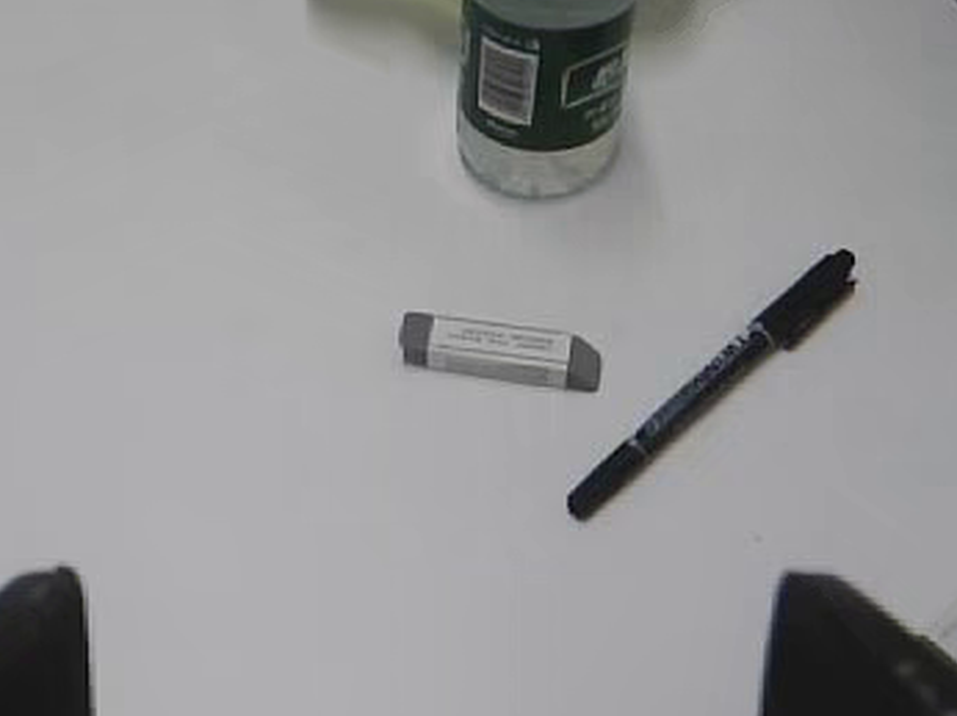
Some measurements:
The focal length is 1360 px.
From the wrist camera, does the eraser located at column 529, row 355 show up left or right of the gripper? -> Right
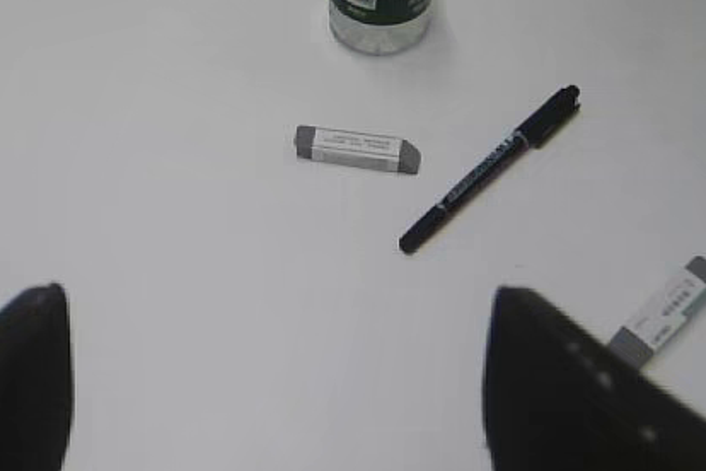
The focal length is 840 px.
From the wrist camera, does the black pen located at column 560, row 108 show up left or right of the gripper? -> Right
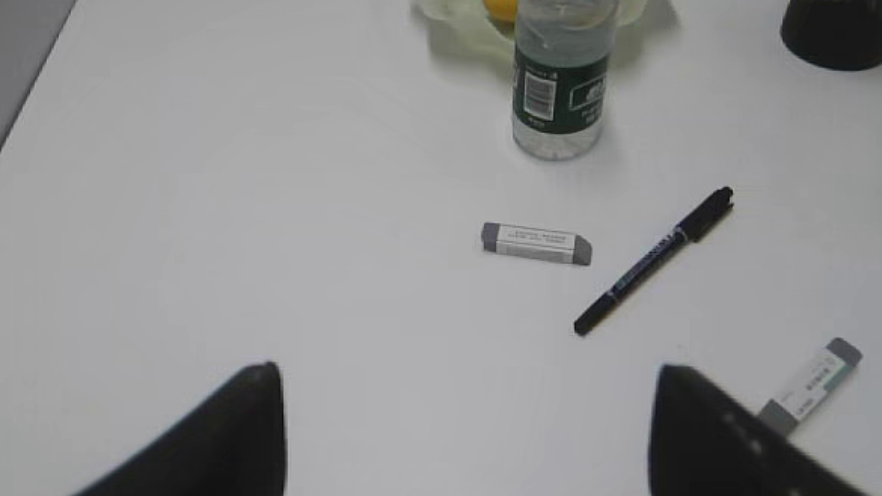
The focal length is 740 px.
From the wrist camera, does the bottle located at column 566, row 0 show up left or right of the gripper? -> Right
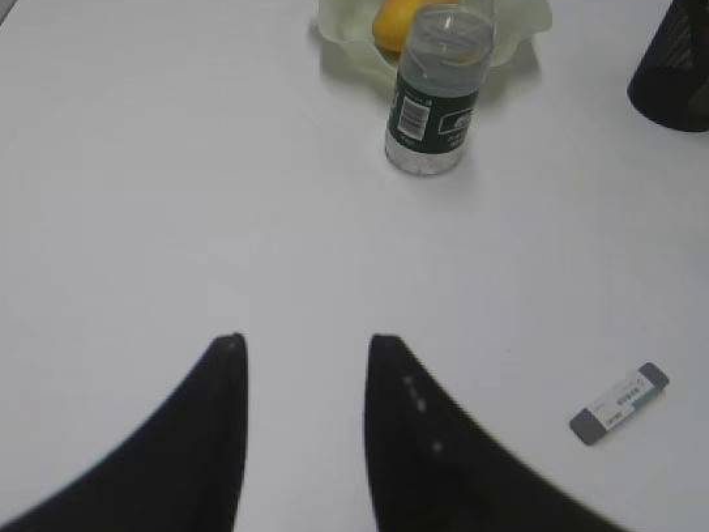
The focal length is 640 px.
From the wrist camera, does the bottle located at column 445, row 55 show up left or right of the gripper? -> Right
